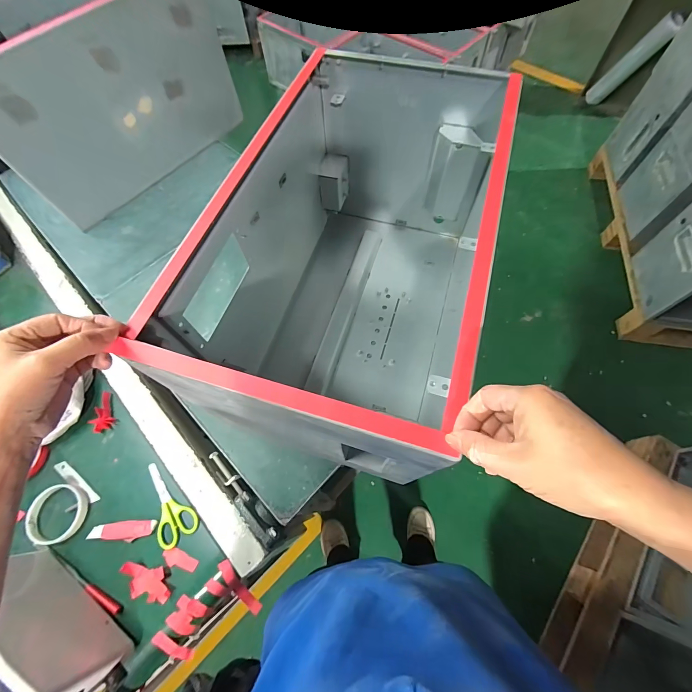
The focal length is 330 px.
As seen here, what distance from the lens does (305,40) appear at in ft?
6.08

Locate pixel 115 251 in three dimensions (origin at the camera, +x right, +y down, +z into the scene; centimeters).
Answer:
(-55.2, -22.6, 78.7)

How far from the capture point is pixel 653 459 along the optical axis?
1051 millimetres

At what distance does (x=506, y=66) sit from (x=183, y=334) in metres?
2.65

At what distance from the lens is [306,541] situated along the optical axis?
3.603ft

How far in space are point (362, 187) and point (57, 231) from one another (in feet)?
2.43

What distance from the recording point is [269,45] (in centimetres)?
190.7

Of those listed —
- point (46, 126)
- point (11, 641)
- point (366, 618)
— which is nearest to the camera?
point (366, 618)

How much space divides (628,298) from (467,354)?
1559 millimetres

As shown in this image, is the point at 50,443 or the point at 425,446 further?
the point at 50,443

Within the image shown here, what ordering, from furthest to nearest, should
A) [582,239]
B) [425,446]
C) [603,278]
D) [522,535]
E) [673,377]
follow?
[582,239] > [603,278] > [673,377] > [522,535] > [425,446]

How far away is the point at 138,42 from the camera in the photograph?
66.2 cm

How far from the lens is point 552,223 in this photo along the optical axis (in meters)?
1.74

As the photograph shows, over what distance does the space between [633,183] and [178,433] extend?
78.26 inches

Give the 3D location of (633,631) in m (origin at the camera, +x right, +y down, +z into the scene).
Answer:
(0.752, 0.748, 0.859)

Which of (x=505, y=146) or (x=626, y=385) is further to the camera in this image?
(x=626, y=385)

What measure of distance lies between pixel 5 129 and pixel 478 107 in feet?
2.79

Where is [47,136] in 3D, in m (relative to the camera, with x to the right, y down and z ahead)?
(-0.598, -0.420, 0.657)

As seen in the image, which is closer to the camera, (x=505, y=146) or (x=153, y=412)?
(x=505, y=146)

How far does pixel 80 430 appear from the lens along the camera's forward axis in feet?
1.90

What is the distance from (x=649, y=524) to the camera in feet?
0.52

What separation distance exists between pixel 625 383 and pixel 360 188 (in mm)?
1388

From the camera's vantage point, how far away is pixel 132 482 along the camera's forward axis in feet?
1.75
